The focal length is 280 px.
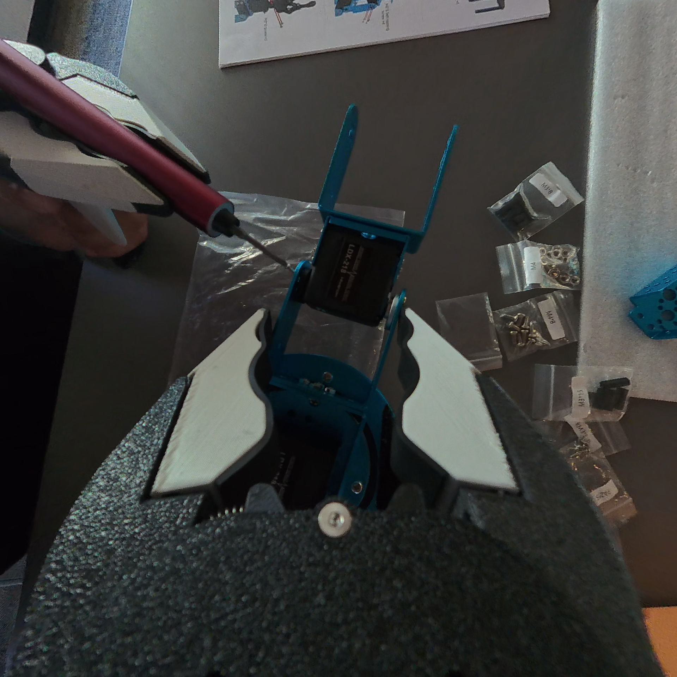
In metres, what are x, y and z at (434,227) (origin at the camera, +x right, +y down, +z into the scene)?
(0.079, -0.091, 0.233)

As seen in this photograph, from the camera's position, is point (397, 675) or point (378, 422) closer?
point (397, 675)

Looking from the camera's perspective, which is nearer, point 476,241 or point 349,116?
point 349,116

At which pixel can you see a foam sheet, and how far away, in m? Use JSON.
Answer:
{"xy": [630, 147], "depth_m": 0.215}

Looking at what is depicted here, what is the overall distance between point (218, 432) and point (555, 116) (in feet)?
1.070

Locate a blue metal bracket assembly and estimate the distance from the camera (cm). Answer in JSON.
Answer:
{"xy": [367, 224], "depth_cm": 14.1}

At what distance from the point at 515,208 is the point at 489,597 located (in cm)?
25.7

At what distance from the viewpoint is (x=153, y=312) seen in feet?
0.839

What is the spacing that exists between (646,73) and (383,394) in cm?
31.7

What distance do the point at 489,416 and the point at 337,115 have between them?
0.920 ft

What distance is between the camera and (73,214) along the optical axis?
0.183 m

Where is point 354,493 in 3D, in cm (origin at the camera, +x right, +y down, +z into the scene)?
(0.9, 8.2, 15.0)

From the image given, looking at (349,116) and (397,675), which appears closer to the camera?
(397,675)

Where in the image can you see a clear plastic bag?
[237, 278]

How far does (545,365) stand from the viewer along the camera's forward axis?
8.27 inches

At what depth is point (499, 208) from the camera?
0.227 metres

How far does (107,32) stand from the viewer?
120.5 cm

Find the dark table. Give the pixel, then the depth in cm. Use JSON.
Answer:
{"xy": [476, 109], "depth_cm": 23.5}

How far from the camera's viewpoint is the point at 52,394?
28.7cm

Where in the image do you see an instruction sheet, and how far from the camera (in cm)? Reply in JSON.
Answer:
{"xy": [367, 40], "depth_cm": 25.1}

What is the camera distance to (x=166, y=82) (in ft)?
0.890

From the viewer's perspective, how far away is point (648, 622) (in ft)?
0.585
